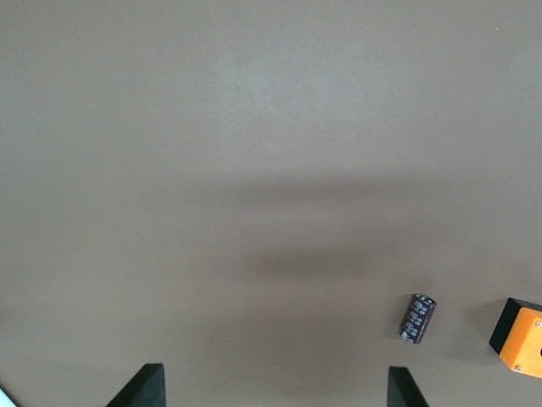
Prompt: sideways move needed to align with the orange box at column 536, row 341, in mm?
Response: 305 mm to the right, approximately.

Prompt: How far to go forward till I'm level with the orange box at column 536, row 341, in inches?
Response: Still 11.7 in.

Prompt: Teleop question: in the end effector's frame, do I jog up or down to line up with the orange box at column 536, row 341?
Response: You'd move down.

